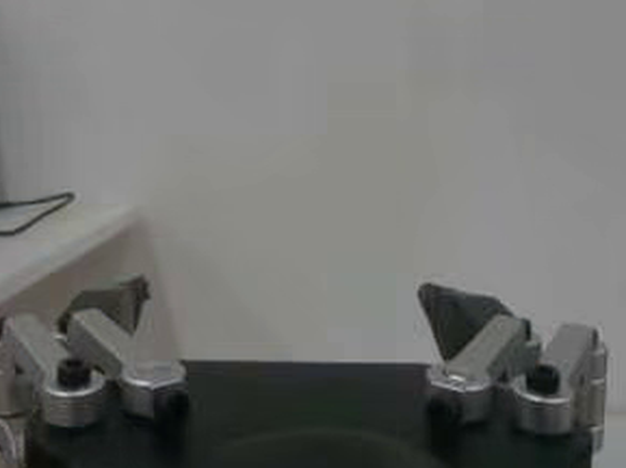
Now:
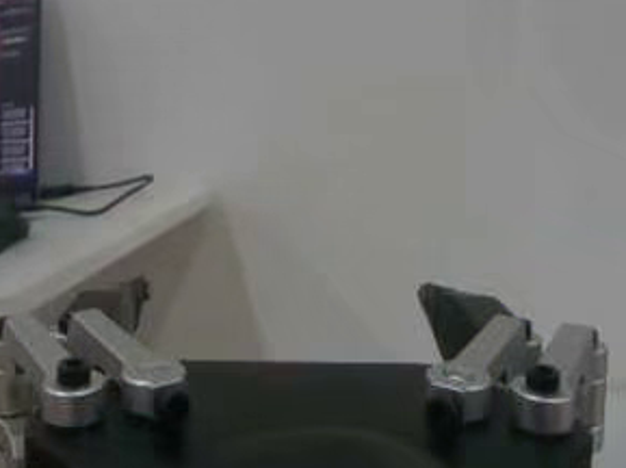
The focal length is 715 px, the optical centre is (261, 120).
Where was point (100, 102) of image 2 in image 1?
[22, 116]
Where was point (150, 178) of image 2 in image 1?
[71, 196]
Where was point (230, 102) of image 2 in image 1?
[156, 121]
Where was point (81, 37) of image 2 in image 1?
[3, 48]
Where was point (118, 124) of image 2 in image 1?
[39, 139]
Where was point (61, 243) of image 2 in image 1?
out of view
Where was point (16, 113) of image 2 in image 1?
out of view
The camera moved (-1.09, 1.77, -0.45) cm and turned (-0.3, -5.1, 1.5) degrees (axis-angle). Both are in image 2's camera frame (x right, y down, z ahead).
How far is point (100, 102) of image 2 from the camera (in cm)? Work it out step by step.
Same point in image 1: (22, 116)
Lens distortion: small
With the camera's turn undone = (22, 116) rotated by (0.3, 5.1, -1.5) degrees = (91, 118)
Shift in y = 118 - 102 = 16 px
Pixels from centre = 118 - 120 = -2 px
Depth = (focal length * move down - pixels from centre * move ahead) / shift = (715 * 1.77 - (-2) * (-0.45)) / 16 = (1265.55 - 0.9) / 16 = 1264.65 / 16 = 79.0 cm
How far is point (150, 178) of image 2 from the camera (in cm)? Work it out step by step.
Same point in image 1: (71, 196)
Lens distortion: small
With the camera's turn undone = (71, 196) rotated by (0.3, 5.1, -1.5) degrees = (140, 195)
Shift in y = 195 - 178 = 17 px
Pixels from centre = 195 - 120 = 75 px
Depth = (focal length * move down - pixels from centre * move ahead) / shift = (715 * 1.77 - 75 * (-0.45)) / 17 = (1265.55 - (-33.75)) / 17 = 1299.3 / 17 = 76.4 cm
